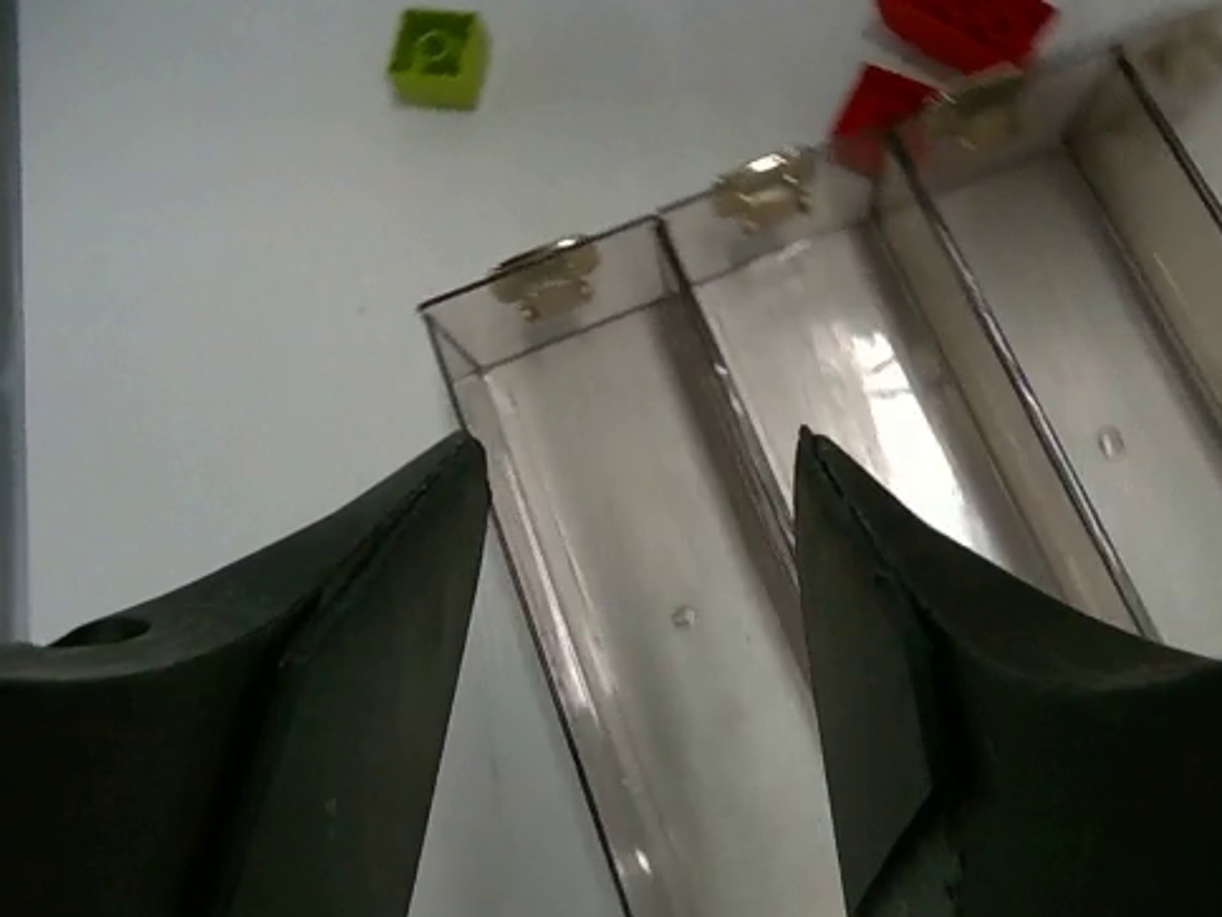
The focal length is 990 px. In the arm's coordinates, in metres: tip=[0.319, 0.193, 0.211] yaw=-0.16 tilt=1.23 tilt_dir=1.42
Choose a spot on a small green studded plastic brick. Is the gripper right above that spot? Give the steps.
Small green studded plastic brick: at (440, 49)
Where the gripper would land: (678, 593)
Gap right in the picture ≈ -0.095 m
Gap up in the picture ≈ 0.208 m
Picture right, in the arm's axes = (cos(yaw), sin(yaw)) = (cos(-0.16), sin(-0.16)) = (0.987, -0.159)
Picture up, in the arm's axes = (-sin(yaw), cos(yaw)) = (0.159, 0.987)
Move = gap right × picture right + gap up × picture up = -0.095 × (0.987, -0.159) + 0.208 × (0.159, 0.987) = (-0.061, 0.220) m
Target = tip + move = (0.319, 0.193) + (-0.061, 0.220) = (0.258, 0.413) m
Length of the move = √((-0.061)² + 0.220²) = 0.228 m
Lined up (within 0.02 m)? 0.228 ≥ 0.02, so no
